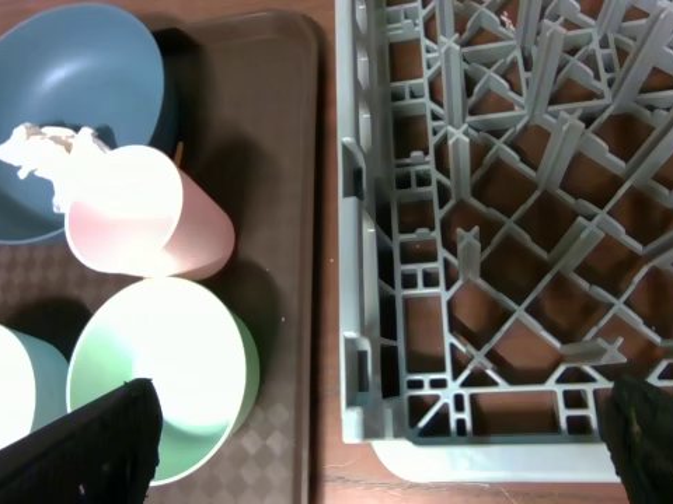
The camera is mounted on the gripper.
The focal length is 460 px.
farther from camera (point (x=302, y=107) vs point (x=100, y=354)):
point (x=302, y=107)
farther from camera (point (x=480, y=342) vs point (x=90, y=304)):
point (x=90, y=304)
depth of point (x=610, y=23):
27.9 cm
camera depth of point (x=401, y=380):
26.9 cm
camera range to point (x=241, y=388):
26.0 cm
true distance point (x=610, y=23) to point (x=241, y=388):
32.4 cm
